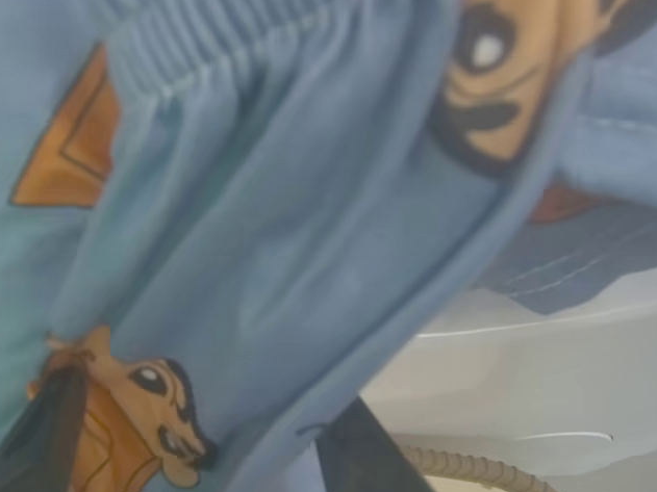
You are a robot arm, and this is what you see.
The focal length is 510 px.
Query: The surface at (558,386) is less than 5 inches from camera, true?
1: No
2: Yes
Result: 1
Query: What's the range from the camera to the surface at (448,447)?
1: 21.8 inches
2: 15.2 inches
3: 10.6 inches
Result: 3
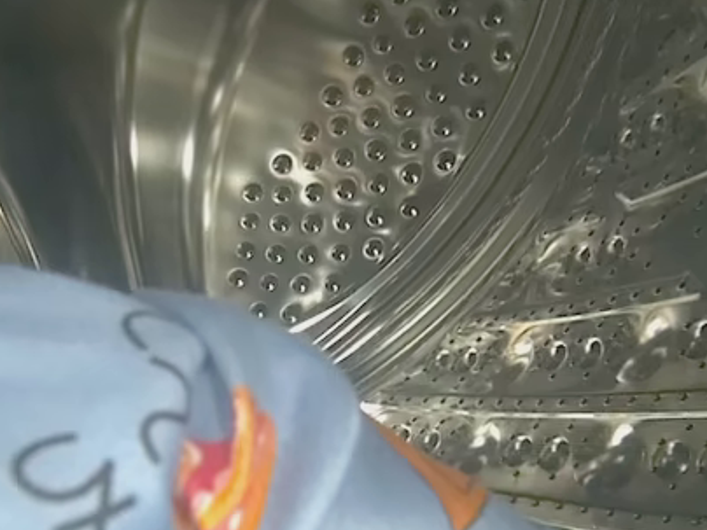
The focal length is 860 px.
Query: The surface at (289,289) is less than 40 inches from camera, true?
1: Yes
2: No
Result: 1
Query: What's the range from the camera to the perforated steel drum near (693,170)?
1: 9.0 inches
2: 13.5 inches
3: 6.0 inches
Result: 2
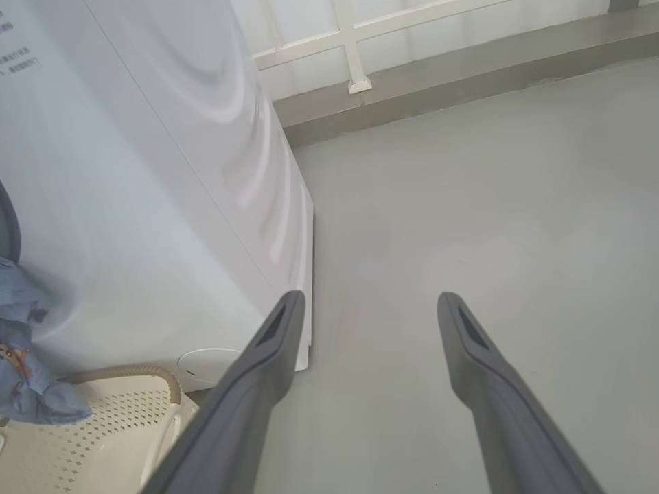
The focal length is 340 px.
Query: The basket near (121,418) is less than 30 inches from camera, true?
1: Yes
2: No
Result: 1
Query: What's the range from the camera to the surface at (530,310)?
1: 18.5 inches
2: 163.6 inches
3: 79.2 inches
4: 38.3 inches
Result: 1
